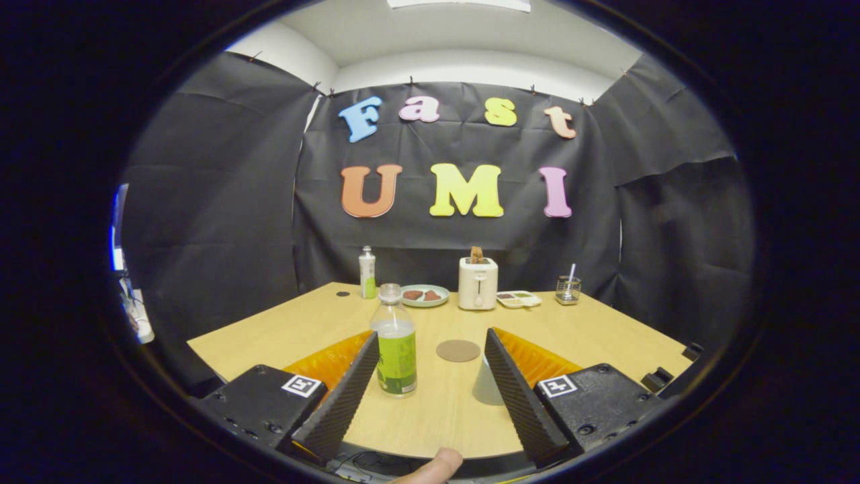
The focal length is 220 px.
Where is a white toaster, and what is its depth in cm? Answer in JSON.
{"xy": [479, 274], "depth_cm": 68.5}
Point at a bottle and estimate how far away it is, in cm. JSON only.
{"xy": [392, 325], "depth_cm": 25.1}
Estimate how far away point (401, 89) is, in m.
1.004
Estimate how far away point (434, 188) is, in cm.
102.8
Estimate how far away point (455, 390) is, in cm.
27.8
